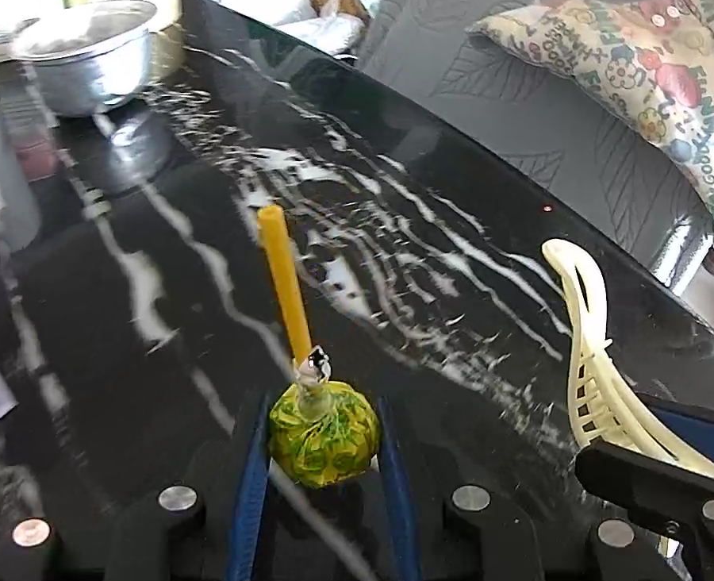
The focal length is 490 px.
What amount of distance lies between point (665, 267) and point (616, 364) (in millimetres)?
217

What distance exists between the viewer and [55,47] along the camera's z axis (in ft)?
0.820

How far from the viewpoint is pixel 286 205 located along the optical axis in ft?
0.747

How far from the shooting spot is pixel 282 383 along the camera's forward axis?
0.172 metres

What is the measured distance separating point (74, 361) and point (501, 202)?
21.8cm

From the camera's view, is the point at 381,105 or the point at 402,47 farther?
the point at 402,47

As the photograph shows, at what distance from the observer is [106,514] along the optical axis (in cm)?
13.1

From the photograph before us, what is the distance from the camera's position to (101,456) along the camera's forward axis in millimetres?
143

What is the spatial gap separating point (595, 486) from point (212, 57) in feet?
1.142

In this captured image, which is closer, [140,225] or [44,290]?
[44,290]

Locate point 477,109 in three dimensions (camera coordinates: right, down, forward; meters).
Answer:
(0.115, -0.167, 0.425)

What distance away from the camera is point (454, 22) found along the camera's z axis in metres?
0.415

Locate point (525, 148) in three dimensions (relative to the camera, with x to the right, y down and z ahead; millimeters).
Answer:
(152, -125, 405)

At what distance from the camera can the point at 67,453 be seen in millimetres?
141

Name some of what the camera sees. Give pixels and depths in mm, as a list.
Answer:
- lollipop [321,441]: 101 mm
- table [163,378]: 166 mm

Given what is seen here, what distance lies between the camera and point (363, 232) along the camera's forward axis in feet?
0.732

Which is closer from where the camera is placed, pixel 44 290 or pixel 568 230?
pixel 44 290

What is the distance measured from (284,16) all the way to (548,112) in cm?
170.6
